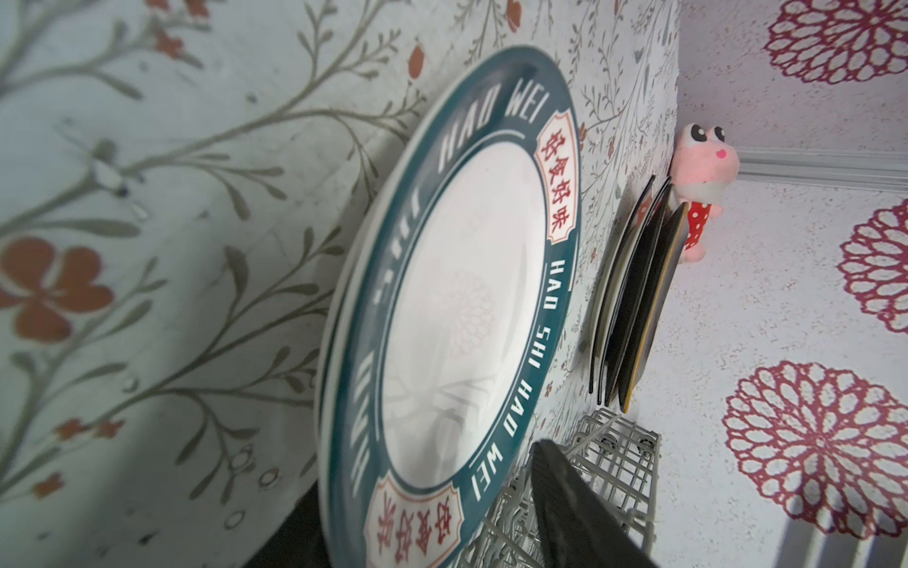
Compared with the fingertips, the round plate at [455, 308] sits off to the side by 0.004 meters right.
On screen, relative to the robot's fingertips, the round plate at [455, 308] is higher.
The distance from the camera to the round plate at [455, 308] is 0.131 meters.
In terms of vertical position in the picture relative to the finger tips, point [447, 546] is further down.
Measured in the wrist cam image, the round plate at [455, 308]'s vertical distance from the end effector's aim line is 0.017 meters up.
